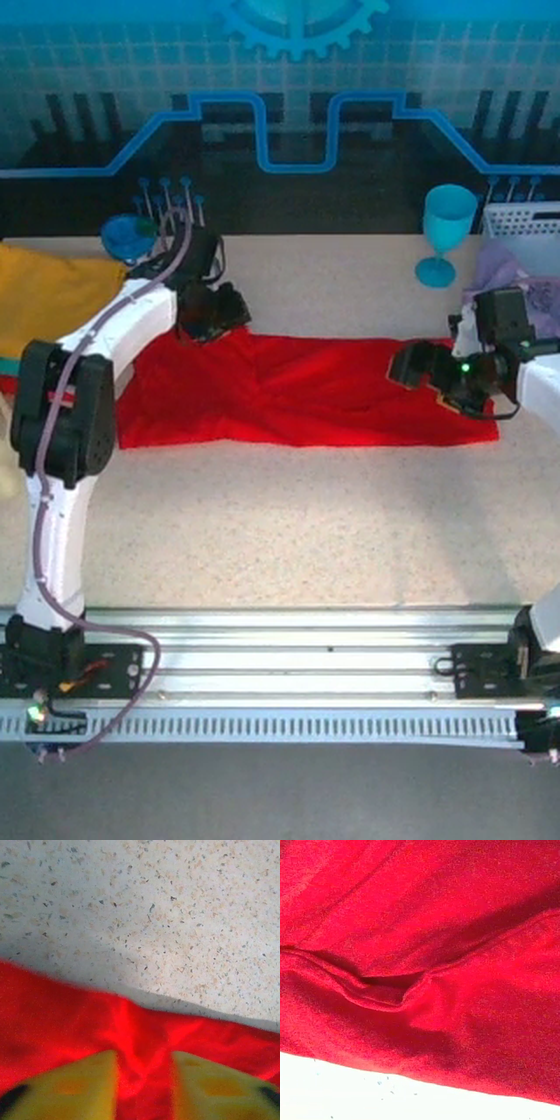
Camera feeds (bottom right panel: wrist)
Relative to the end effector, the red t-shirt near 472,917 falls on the right.
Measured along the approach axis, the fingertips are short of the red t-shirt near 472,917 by 9.8 centimetres.
